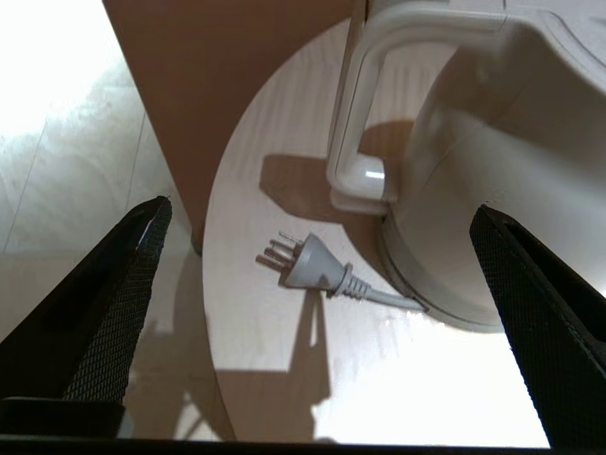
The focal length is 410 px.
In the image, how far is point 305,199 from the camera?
1.097 ft

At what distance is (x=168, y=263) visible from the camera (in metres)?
1.15

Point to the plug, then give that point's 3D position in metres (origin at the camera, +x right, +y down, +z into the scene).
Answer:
(308, 268), at (0.003, 0.028, 0.276)

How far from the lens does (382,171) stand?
255mm

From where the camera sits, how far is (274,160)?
1.146 ft

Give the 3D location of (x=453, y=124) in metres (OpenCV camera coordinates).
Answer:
(0.072, -0.049, 0.201)

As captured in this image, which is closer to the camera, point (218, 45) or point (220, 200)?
point (220, 200)

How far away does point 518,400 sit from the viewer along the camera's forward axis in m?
0.28

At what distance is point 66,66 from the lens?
147.4 centimetres

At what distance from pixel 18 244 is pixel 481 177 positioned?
51.64 inches

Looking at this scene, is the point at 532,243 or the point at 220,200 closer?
the point at 532,243

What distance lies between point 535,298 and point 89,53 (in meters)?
1.77

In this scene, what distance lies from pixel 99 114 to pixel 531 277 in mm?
1528

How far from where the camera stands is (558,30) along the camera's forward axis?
0.15 m

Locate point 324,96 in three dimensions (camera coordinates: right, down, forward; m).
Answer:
(0.020, -0.120, 0.384)

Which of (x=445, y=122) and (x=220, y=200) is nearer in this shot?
(x=445, y=122)

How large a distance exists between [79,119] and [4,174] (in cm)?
28.9

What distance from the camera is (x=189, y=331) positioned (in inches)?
42.11
